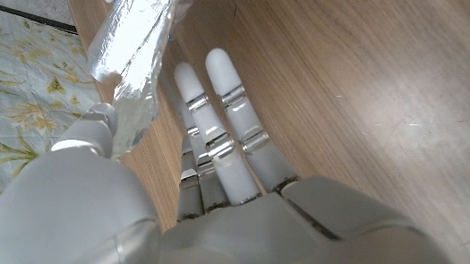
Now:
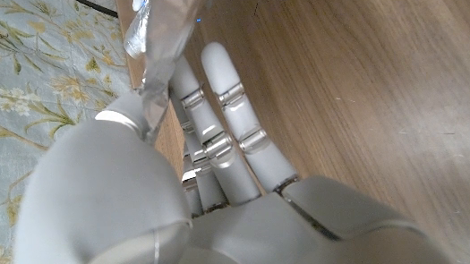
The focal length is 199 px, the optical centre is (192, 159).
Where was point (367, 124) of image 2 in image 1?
[374, 120]
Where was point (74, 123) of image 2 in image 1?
[38, 157]
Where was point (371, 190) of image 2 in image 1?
[389, 187]
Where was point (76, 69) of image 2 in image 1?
[36, 93]
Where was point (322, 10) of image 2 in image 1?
[309, 6]
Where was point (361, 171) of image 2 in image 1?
[374, 168]
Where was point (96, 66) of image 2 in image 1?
[59, 87]
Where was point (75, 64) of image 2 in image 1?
[34, 88]
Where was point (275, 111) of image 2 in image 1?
[272, 115]
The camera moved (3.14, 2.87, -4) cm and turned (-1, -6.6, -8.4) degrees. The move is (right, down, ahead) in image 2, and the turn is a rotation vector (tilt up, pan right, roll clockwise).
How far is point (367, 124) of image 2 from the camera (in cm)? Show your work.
Same point in image 1: (374, 120)
Lens distortion: small
With the camera's turn undone = (374, 120) rotated by (1, 6.6, 8.4) degrees = (427, 144)
Parallax in x = 427 - 367 = 60 px
Pixels from centre = 427 - 192 = 235 px
Depth = (focal length * move right - pixels from centre * move ahead) / parallax = (199 * 3.14 - 235 * (-4)) / 60 = (624.86 - (-940)) / 60 = 1564.86 / 60 = 26.1 cm
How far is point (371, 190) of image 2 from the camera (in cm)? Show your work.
Same point in image 1: (389, 187)
Lens distortion: small
With the camera's turn undone = (389, 187) rotated by (1, 6.6, 8.4) degrees = (432, 221)
Parallax in x = 432 - 371 = 61 px
Pixels from centre = 432 - 192 = 240 px
Depth = (focal length * move right - pixels from centre * move ahead) / parallax = (199 * 3.14 - 240 * (-4)) / 61 = (624.86 - (-960)) / 61 = 1584.86 / 61 = 26.0 cm
